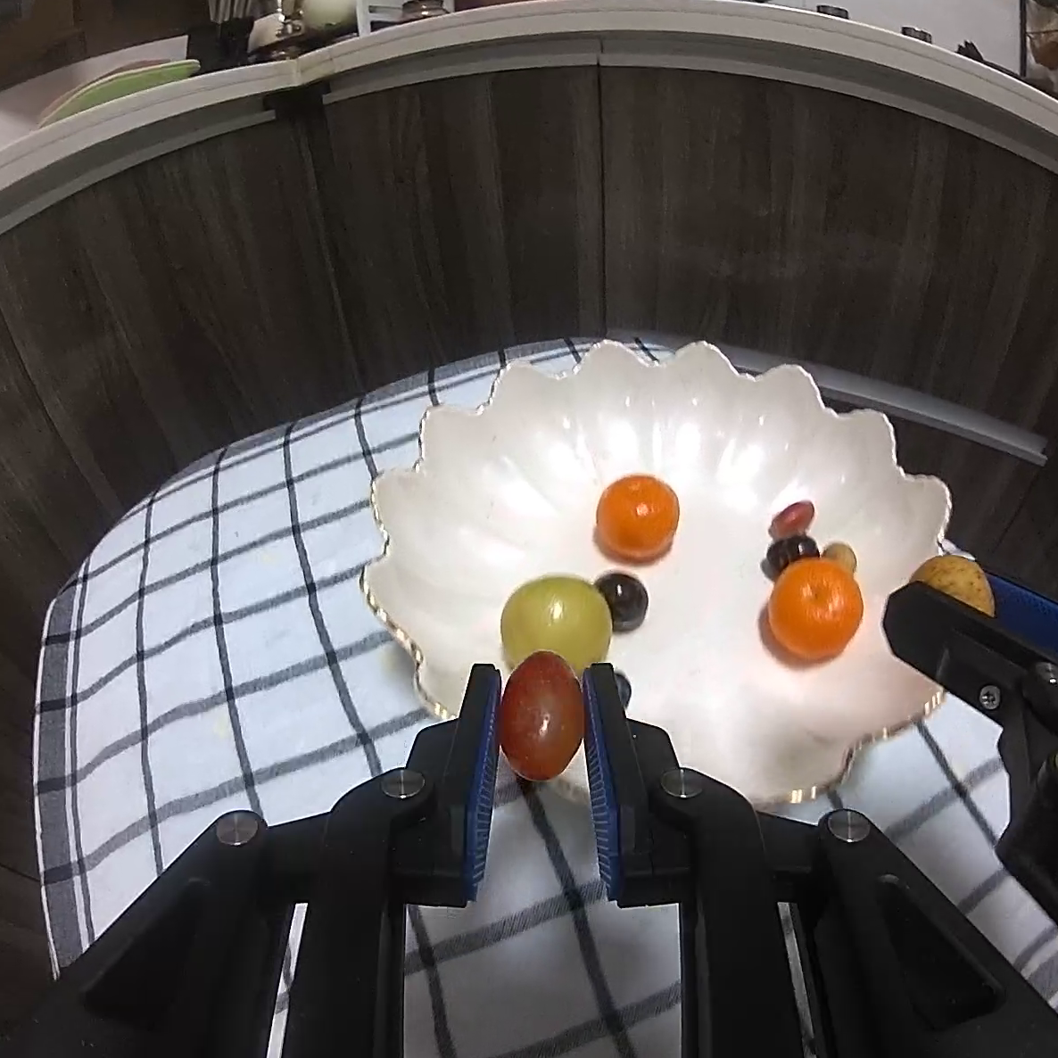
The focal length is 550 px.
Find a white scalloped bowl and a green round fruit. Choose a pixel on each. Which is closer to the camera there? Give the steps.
White scalloped bowl: at (662, 433), depth: about 33.6 cm
Green round fruit: at (554, 618), depth: about 21.7 cm
Comparison: 21.7 < 33.6
Closer to the camera: green round fruit
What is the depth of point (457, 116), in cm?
45.7
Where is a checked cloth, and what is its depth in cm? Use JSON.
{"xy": [208, 631], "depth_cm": 27.3}
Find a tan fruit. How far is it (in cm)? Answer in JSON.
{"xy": [952, 580], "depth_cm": 9.9}
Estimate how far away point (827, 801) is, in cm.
19.4
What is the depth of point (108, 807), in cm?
19.2
